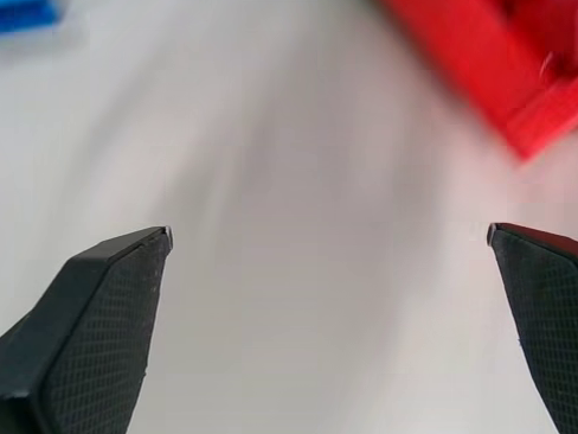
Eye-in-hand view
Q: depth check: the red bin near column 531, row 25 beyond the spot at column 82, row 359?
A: yes
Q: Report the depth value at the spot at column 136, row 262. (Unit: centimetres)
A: Estimated at 8.4 cm.
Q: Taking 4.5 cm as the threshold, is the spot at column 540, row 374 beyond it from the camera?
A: yes
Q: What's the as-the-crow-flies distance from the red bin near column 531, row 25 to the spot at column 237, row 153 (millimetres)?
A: Roughly 127 mm in a straight line.
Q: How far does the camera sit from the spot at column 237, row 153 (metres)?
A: Depth: 0.191 m.
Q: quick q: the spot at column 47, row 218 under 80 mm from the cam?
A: no
